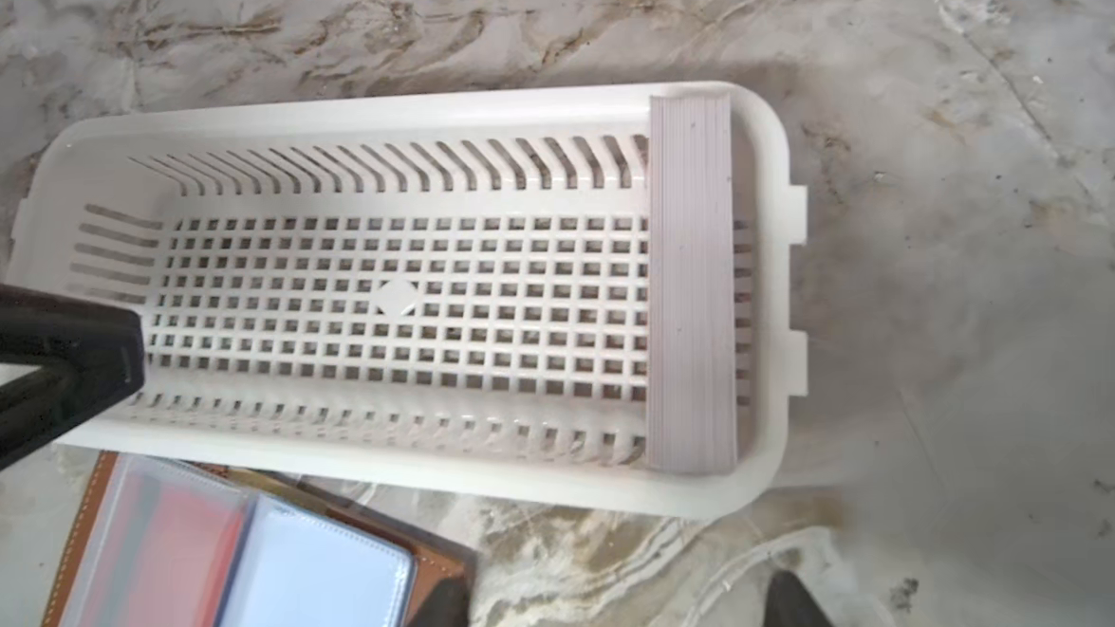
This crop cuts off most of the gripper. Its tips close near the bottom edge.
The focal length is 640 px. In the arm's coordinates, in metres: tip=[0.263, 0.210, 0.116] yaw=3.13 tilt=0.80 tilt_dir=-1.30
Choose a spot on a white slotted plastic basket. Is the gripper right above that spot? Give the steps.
White slotted plastic basket: pixel (380, 265)
Spot straight below the gripper: (706, 532)
Error right in the picture ≈ -0.114 m
Error up in the picture ≈ 0.083 m
Picture right, in the arm's axes = (cos(yaw), sin(yaw)) = (cos(3.13), sin(3.13)) = (-1.000, 0.012)
Picture up, in the arm's axes = (-sin(yaw), cos(yaw)) = (-0.012, -1.000)
Move = error right * picture right + error up * picture up = -0.114 * (-1.000, 0.012) + 0.083 * (-0.012, -1.000) = (0.113, -0.084) m
Goal = tip + move = (0.263, 0.210) + (0.113, -0.084) = (0.376, 0.126) m
Length of the move = sqrt(0.113^2 + (-0.084)^2) = 0.141 m
Lined up (within 0.02 m)? 0.141 >= 0.02, so no
